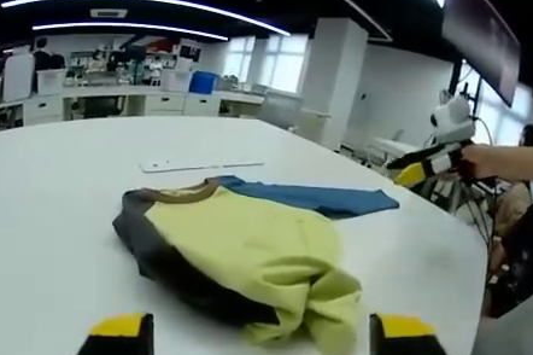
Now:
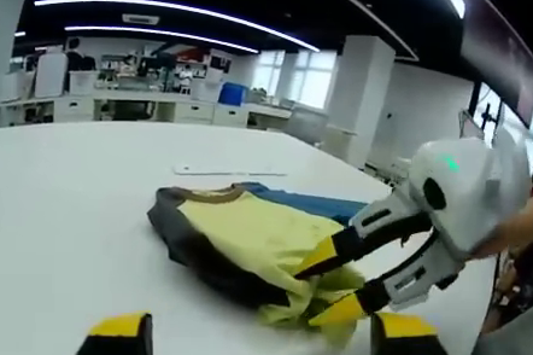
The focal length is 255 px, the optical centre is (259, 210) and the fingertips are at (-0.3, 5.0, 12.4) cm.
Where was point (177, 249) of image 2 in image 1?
[146, 264]
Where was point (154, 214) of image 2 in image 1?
[120, 224]
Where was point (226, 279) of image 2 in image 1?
[202, 297]
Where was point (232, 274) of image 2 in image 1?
[208, 290]
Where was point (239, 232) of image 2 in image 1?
[214, 235]
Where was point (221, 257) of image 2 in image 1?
[197, 272]
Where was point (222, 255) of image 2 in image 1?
[198, 269]
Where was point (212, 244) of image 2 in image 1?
[184, 254]
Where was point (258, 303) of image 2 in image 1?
[243, 322]
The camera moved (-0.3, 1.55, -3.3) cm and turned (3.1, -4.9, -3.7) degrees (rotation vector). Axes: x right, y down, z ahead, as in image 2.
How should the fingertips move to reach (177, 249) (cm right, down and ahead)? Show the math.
Match in image 1: (146, 264)
Lens distortion: too large to triangulate
Depth ≈ 25.8 cm
Right of the camera ≈ -8.6 cm
Down from the camera ≈ 4.1 cm
Offset = (right, down, depth) − fingertips = (-8.6, 4.1, 25.8) − (-0.3, 5.0, 12.4) = (-8.3, -0.9, 13.4) cm
Between the fingers? no
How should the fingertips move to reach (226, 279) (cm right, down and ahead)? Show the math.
Match in image 1: (202, 297)
Lens distortion: too large to triangulate
Depth ≈ 23.4 cm
Right of the camera ≈ -3.1 cm
Down from the camera ≈ 6.5 cm
Offset = (right, down, depth) − fingertips = (-3.1, 6.5, 23.4) − (-0.3, 5.0, 12.4) = (-2.8, 1.5, 11.0) cm
Between the fingers? no
